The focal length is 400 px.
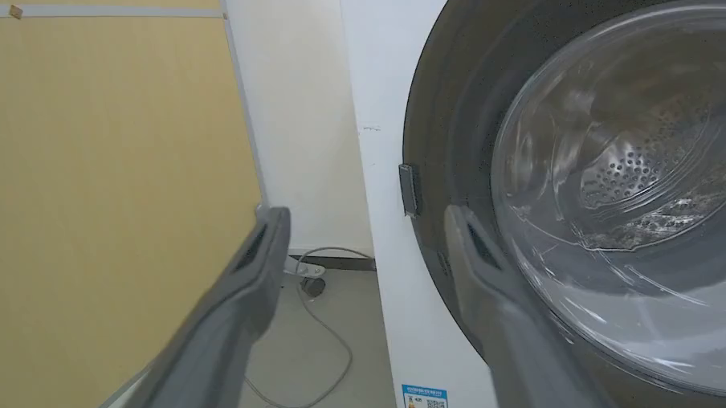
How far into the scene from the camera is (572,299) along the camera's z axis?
47.7cm

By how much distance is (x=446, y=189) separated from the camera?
43.2cm

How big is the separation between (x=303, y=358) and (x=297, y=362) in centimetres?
1.6

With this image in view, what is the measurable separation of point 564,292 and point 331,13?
0.839 meters

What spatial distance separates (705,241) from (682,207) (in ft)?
0.148

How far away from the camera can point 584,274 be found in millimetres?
471

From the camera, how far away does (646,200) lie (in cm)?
42.8

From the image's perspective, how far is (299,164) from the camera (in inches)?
46.31

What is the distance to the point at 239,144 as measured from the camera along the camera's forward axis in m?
1.128

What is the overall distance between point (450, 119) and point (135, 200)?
70.6 cm

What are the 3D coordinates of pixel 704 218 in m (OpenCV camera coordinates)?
(0.375, 0.017, 0.410)

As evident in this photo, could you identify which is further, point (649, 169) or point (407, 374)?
point (407, 374)

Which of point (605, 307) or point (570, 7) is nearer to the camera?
point (570, 7)

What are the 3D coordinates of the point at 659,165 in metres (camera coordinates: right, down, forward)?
(0.324, -0.041, 0.411)

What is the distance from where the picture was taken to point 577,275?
474mm

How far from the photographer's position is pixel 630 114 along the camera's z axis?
1.309 feet

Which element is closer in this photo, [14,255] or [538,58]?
[538,58]
